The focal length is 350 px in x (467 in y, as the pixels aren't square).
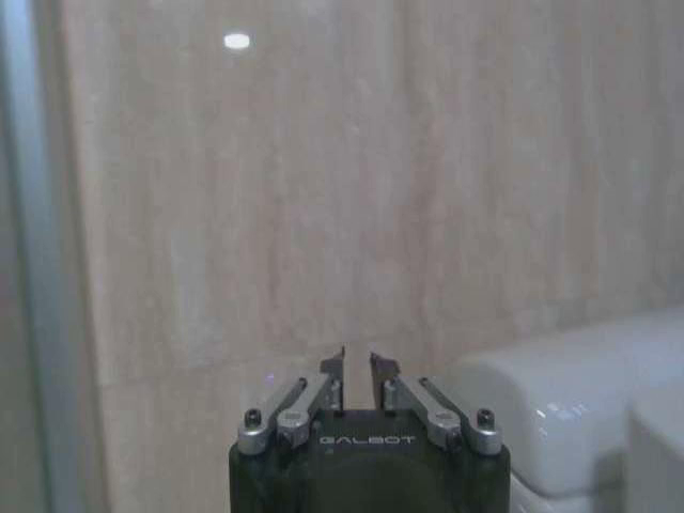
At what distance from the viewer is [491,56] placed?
448mm

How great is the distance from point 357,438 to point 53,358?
0.327 meters

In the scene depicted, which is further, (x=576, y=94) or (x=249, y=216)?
(x=576, y=94)

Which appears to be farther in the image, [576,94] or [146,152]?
[576,94]

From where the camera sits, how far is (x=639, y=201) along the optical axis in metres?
0.510

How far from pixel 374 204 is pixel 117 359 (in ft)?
0.997

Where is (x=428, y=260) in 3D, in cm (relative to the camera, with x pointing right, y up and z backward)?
(10.6, 0.2, -43.5)

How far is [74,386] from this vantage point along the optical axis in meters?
0.335

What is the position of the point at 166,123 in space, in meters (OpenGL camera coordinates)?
(-0.186, 0.110, -0.365)

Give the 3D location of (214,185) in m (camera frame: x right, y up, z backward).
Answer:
(-0.139, 0.063, -0.376)

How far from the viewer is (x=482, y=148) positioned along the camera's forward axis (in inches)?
17.70

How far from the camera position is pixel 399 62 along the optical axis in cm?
42.0

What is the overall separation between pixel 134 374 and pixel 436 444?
0.345 m

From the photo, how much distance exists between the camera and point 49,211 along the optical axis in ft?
1.033

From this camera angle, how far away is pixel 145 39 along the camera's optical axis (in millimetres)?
360

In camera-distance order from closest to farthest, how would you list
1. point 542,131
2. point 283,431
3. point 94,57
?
1. point 283,431
2. point 94,57
3. point 542,131

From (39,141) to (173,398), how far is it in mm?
219

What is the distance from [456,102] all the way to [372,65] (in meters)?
0.115

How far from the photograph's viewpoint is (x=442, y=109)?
0.435 meters

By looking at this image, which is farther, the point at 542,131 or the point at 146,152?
the point at 542,131

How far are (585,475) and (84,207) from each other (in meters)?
0.486

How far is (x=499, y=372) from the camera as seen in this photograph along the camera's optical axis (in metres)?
0.336

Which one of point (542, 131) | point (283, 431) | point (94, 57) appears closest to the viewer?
point (283, 431)
